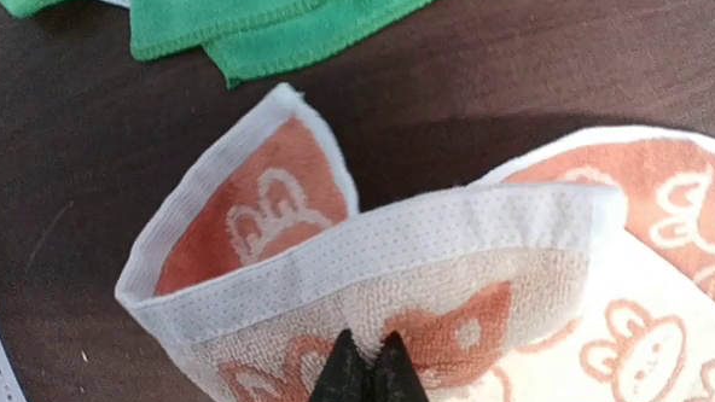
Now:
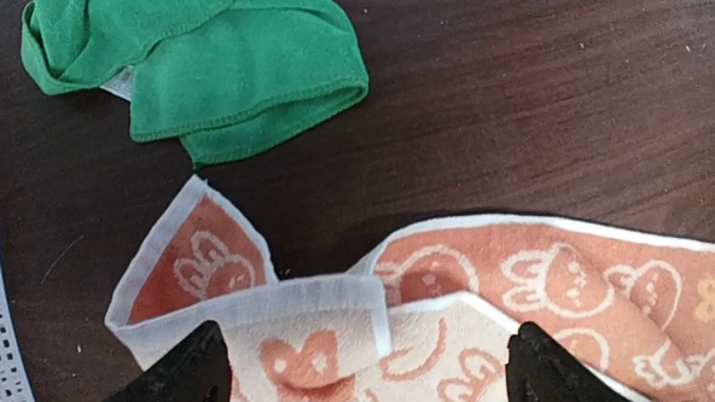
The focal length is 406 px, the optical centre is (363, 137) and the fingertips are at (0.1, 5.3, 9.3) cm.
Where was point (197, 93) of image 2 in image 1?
out of view
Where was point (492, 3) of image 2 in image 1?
out of view
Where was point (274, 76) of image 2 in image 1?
out of view
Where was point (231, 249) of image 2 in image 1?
[309, 200]
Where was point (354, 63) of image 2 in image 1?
out of view
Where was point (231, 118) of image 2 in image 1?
[281, 12]
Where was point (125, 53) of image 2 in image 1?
out of view
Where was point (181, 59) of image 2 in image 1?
out of view
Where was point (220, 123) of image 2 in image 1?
[265, 19]
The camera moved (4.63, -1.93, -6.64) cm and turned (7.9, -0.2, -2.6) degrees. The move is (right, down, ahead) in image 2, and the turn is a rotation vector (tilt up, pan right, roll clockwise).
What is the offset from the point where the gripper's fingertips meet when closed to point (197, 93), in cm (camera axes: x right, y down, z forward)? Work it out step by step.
In image 1: out of view, so can't triangulate
Estimated depth ≈ 23.1 cm
Right of the camera ≈ -10.1 cm
Down from the camera ≈ -2.7 cm
Offset = (right, down, depth) − fingertips = (-10.1, -2.7, 23.1) − (0.1, 5.3, 9.3) = (-10.2, -8.0, 13.8) cm
Would the fingertips close on that exact spot? no
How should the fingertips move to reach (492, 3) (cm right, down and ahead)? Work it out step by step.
In image 1: out of view, so can't triangulate
Estimated depth ≈ 25.5 cm
Right of the camera ≈ 8.7 cm
Down from the camera ≈ -9.1 cm
Offset = (right, down, depth) − fingertips = (8.7, -9.1, 25.5) − (0.1, 5.3, 9.3) = (8.6, -14.4, 16.2) cm
Would the fingertips close on that exact spot? no
